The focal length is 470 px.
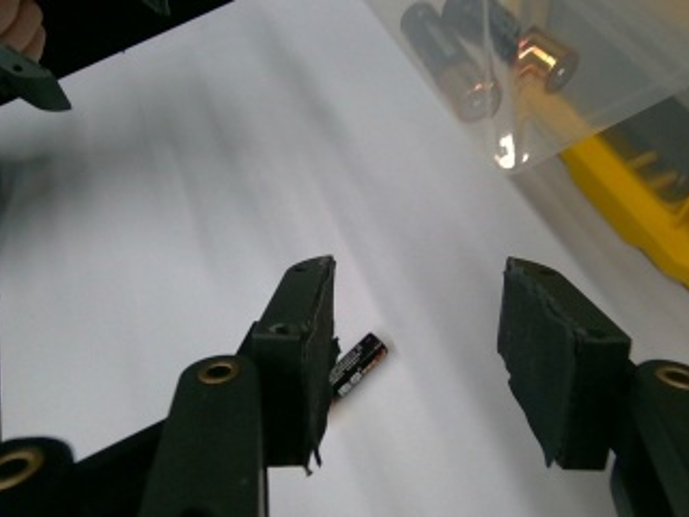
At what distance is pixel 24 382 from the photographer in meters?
0.286

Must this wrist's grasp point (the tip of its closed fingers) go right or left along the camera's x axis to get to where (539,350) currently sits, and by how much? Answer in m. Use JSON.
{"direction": "right", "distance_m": 0.019}

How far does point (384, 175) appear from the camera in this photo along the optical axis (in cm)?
29.4

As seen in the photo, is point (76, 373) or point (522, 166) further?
point (76, 373)

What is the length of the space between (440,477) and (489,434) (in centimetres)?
3.0

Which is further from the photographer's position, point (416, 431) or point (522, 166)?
point (416, 431)

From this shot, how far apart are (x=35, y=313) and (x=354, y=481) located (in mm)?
232

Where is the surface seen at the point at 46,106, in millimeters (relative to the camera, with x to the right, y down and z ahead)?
(-124, -63, 201)

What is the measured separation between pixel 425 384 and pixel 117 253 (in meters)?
0.219

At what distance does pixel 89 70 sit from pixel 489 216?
0.377 meters

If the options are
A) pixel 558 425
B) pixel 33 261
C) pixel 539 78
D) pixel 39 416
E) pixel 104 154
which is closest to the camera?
pixel 558 425

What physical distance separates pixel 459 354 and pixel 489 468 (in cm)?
5.3

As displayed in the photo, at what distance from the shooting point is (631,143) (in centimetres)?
21.8

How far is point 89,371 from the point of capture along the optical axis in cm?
27.8

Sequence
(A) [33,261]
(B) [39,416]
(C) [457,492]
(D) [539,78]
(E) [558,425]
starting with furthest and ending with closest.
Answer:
(A) [33,261], (B) [39,416], (C) [457,492], (D) [539,78], (E) [558,425]

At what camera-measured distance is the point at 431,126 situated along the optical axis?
11.96 inches

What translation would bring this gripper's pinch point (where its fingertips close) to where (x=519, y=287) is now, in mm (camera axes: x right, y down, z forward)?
(19, -3, -21)

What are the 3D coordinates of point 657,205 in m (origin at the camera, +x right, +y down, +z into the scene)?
(0.150, -0.025, 0.214)

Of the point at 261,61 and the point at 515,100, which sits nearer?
the point at 515,100

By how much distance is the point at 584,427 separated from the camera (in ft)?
0.235

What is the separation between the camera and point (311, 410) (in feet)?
0.253

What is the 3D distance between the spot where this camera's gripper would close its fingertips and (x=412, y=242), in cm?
15.8

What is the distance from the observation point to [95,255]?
0.320 m

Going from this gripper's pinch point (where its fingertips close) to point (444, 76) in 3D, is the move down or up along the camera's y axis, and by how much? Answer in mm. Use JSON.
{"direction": "up", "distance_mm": 66}

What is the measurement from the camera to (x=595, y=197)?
243 millimetres

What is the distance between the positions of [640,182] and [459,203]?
9.3 centimetres

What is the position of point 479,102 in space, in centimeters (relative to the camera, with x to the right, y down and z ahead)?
(3.9, -4.5, 13.2)
